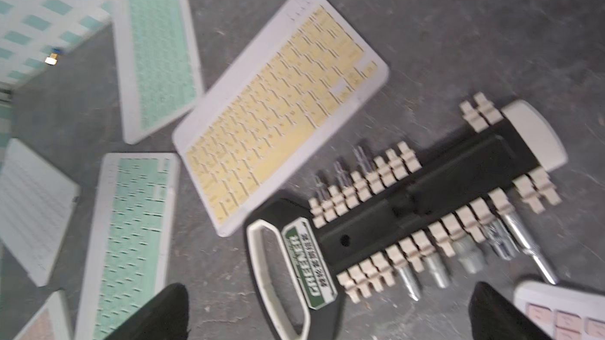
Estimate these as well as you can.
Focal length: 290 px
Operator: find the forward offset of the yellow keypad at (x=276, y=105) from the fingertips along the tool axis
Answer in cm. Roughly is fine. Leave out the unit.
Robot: 24
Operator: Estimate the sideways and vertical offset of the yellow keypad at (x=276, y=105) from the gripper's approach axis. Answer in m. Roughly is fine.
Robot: left by 0.06, down by 0.02
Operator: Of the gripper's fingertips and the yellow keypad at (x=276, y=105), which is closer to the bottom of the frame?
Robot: the gripper's fingertips
